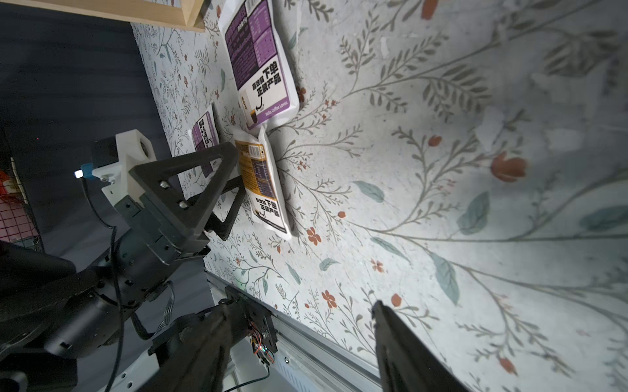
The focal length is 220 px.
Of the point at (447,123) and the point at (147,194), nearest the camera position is the point at (447,123).
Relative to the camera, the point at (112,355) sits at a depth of 535 mm.
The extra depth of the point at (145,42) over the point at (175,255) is 362 mm.
